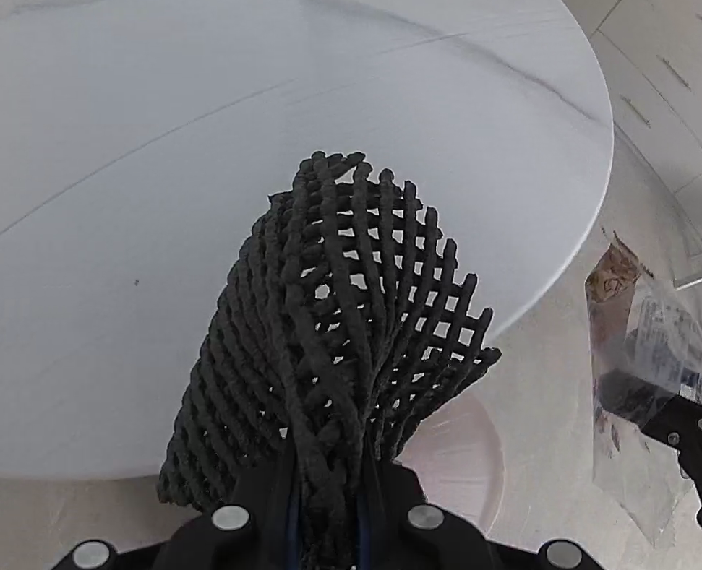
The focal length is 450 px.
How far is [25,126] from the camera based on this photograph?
0.252 m

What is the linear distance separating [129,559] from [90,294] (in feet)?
0.650

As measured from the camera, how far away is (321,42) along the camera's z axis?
349 millimetres

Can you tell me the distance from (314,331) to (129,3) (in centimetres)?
41.8

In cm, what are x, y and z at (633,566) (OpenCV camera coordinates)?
(94.9, 87.7, 101.6)

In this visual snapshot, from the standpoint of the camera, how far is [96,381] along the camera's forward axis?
0.669ft

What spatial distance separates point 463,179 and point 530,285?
0.092 m

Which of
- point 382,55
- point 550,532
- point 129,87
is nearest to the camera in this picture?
point 129,87

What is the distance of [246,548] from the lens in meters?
0.066

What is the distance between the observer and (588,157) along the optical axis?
386 millimetres

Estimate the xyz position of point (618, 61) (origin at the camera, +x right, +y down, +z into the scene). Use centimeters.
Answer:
(119.8, -102.8, 154.8)

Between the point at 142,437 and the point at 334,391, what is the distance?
159 mm

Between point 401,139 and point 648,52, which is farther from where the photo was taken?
point 648,52

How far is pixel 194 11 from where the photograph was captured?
336 mm

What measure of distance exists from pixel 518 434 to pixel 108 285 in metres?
1.094

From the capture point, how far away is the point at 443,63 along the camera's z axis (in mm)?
379

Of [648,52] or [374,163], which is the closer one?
[374,163]

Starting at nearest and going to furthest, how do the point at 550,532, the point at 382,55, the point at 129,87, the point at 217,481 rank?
the point at 217,481
the point at 129,87
the point at 382,55
the point at 550,532

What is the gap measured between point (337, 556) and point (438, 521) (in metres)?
0.023

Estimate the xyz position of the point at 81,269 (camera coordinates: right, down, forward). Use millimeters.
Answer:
(-156, -13, 225)

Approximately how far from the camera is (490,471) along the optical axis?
491 millimetres

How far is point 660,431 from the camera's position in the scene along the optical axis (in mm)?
128

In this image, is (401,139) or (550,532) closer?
(401,139)
